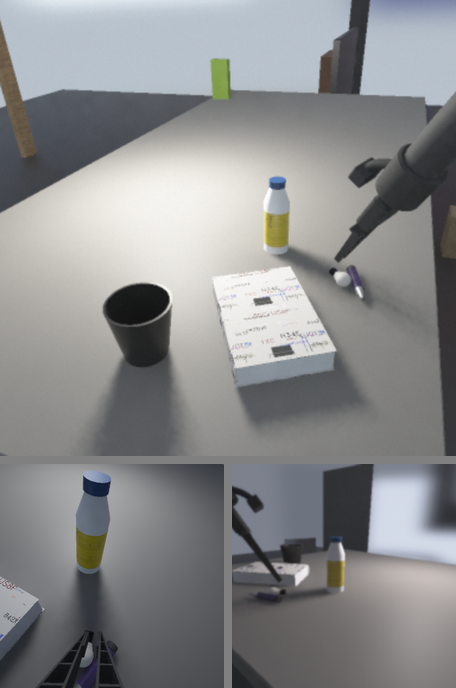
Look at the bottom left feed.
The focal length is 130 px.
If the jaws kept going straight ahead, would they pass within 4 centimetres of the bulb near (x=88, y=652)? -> Yep
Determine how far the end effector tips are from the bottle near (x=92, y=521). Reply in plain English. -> The bottle near (x=92, y=521) lies roughly 135 millimetres from the fingertips.
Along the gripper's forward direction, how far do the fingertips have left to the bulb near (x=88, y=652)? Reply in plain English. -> The bulb near (x=88, y=652) lies ahead of the gripper tips, along the gripper axis, by 9 millimetres.
